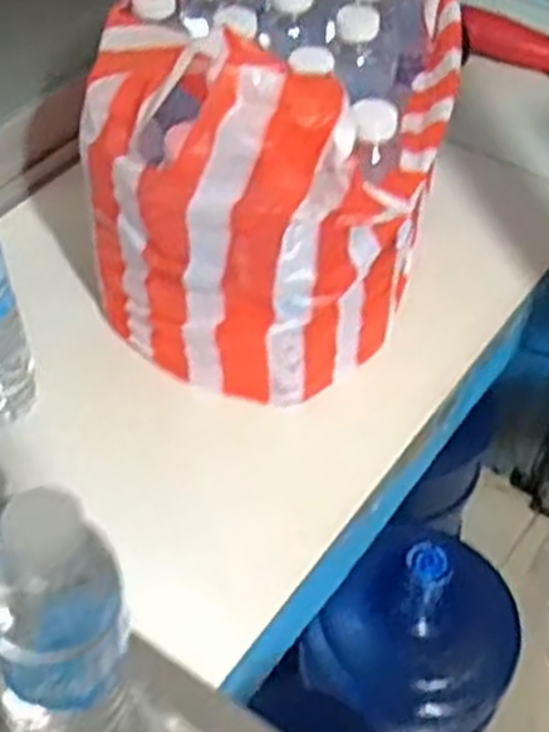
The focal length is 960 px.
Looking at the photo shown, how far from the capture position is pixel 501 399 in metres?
1.562

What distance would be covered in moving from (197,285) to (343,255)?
0.326 ft

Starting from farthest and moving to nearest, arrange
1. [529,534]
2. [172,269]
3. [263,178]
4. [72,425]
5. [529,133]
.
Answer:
[529,534] > [529,133] > [72,425] > [172,269] > [263,178]

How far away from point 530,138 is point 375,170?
37.6cm

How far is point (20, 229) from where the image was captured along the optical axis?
83.6 cm

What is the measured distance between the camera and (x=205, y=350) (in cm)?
68.4

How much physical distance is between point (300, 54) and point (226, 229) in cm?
15.1

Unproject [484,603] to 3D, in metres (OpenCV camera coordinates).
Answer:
(0.247, 0.280, 1.129)

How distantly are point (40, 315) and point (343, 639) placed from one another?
0.549 metres

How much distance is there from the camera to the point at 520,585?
1.655 metres

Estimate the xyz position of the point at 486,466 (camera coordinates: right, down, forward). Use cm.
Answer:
(37.1, 17.6, 167.4)

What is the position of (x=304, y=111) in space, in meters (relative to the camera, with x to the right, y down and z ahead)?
(0.017, -0.142, 0.532)

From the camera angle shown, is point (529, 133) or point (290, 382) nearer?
point (290, 382)

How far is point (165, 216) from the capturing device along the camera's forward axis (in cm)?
60.4

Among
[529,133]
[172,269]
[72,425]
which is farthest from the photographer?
[529,133]

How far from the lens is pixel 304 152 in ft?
1.795

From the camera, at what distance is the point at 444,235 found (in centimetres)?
83.2

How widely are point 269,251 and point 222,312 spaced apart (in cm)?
7.4

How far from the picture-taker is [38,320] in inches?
29.94

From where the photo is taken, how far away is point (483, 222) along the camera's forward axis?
83.9 centimetres

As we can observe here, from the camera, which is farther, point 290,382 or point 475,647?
point 475,647

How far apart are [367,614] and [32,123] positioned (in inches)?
25.44

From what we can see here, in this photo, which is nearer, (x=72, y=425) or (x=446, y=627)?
(x=72, y=425)
